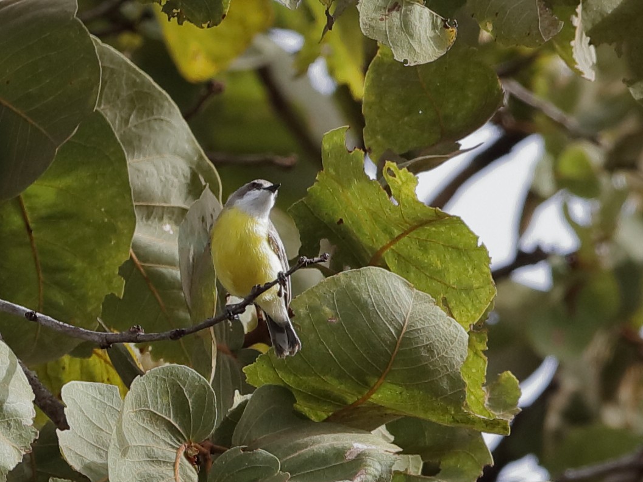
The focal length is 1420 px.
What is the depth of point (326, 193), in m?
0.742
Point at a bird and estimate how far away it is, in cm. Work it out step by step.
Pixel: (255, 258)
Opposite edges: (236, 191), (283, 357)
Apparent size = √((283 - 236)² + (357 - 191)²) = 173 px
Physical size ≈ 10.1 cm
Depth = focal length × physical size / apparent size = 1420 × 10.1 / 173 = 82.9 cm
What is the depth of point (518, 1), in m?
0.728
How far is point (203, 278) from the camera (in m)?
0.722
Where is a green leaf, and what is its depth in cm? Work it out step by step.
Pixel: (154, 201)
Opposite edges: (121, 54), (165, 359)
Apparent size = √((165 - 121)² + (359 - 54)²) = 308 px
Physical size ≈ 17.6 cm
Depth = focal length × physical size / apparent size = 1420 × 17.6 / 308 = 81.1 cm
